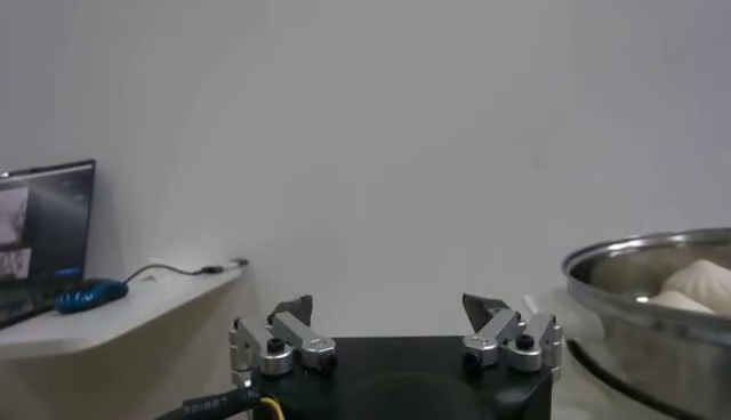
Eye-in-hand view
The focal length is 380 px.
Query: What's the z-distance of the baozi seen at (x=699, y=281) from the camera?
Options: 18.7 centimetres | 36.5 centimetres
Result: 36.5 centimetres
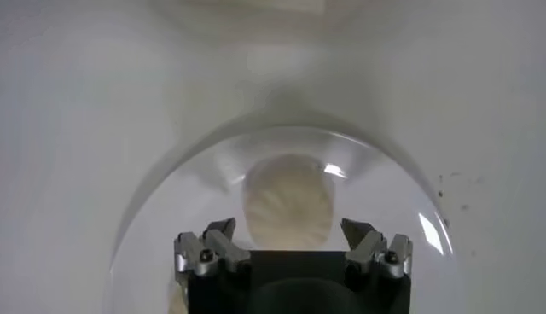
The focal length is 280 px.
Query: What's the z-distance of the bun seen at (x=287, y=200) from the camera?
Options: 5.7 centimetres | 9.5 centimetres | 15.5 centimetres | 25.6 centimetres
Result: 25.6 centimetres
